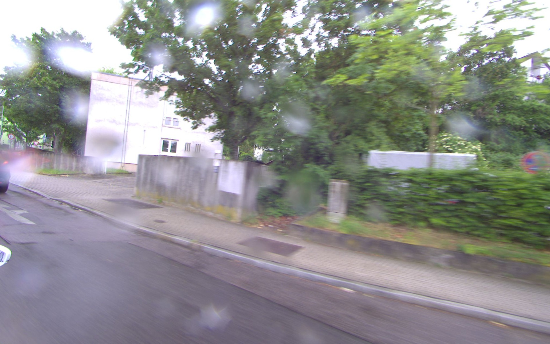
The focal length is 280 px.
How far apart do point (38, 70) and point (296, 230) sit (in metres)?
28.5

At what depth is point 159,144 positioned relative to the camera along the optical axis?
28075 millimetres

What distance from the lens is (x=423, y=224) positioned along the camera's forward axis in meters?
7.03

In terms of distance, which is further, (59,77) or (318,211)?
(59,77)

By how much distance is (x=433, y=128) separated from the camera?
734 centimetres

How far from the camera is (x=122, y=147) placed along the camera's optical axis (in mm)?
27245

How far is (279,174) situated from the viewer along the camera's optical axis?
9.65m

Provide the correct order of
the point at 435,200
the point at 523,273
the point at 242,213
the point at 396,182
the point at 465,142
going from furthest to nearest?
the point at 465,142 > the point at 242,213 > the point at 396,182 > the point at 435,200 > the point at 523,273

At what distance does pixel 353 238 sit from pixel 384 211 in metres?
1.59

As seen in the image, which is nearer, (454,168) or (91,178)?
(454,168)

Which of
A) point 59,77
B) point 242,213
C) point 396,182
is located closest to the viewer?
point 396,182

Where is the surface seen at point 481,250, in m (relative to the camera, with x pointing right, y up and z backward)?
(4.20, -1.39, -5.77)

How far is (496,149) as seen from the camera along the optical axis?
25.3 meters

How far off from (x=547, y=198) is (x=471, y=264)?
2045 mm

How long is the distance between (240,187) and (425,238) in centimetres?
504

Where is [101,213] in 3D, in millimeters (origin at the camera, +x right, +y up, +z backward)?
(-4937, -923, -7976)

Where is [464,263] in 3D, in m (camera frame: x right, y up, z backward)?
(3.85, -1.64, -5.78)

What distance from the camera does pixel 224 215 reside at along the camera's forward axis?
880 cm

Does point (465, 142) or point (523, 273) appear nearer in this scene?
point (523, 273)

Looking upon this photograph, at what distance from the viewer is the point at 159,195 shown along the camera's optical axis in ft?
35.5

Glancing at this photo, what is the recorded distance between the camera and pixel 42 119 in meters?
25.4

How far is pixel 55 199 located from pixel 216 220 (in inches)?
252

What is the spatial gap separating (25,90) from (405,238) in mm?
32436
